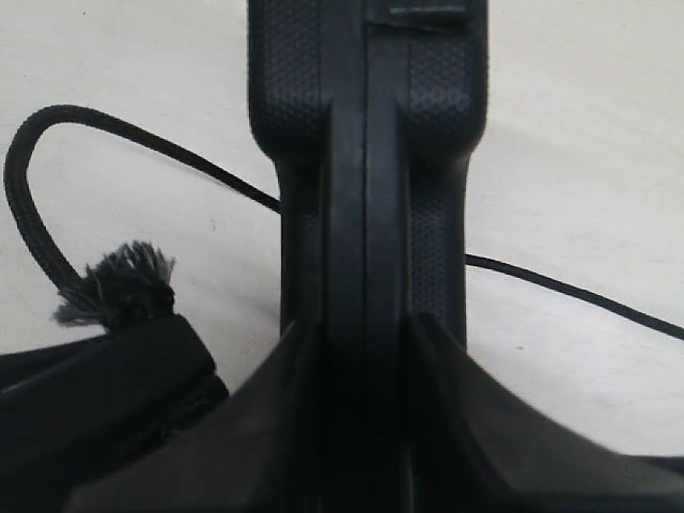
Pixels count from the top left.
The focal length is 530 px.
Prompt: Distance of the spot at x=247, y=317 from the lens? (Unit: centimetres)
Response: 31.9 centimetres

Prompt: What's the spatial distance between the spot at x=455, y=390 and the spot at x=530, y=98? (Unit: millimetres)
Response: 279 millimetres

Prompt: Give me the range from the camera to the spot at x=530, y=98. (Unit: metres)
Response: 0.322 metres

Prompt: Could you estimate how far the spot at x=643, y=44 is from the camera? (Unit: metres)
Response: 0.322 metres

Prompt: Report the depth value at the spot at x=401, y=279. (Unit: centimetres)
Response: 11.3 centimetres

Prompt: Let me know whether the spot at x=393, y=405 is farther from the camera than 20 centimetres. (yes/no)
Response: no

